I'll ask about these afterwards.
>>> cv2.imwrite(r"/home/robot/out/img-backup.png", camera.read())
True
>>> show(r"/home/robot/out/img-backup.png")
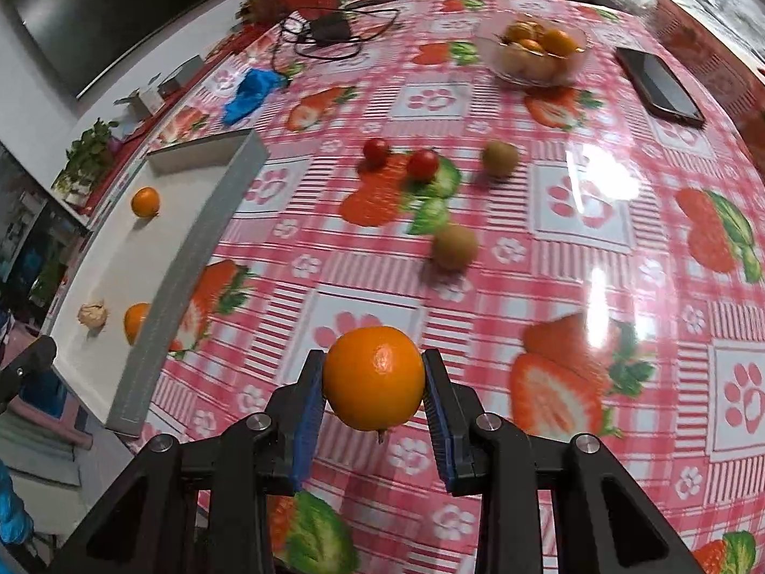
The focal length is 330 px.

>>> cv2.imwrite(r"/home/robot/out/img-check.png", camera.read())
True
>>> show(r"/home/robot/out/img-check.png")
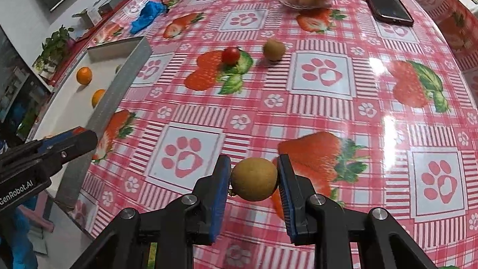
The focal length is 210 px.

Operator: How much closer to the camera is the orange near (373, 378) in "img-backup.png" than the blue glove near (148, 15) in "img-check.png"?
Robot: 0.317 m.
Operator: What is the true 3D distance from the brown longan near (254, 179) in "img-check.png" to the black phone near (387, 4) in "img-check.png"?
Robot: 0.375 m.
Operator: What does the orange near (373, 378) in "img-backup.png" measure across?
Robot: 0.034 m.
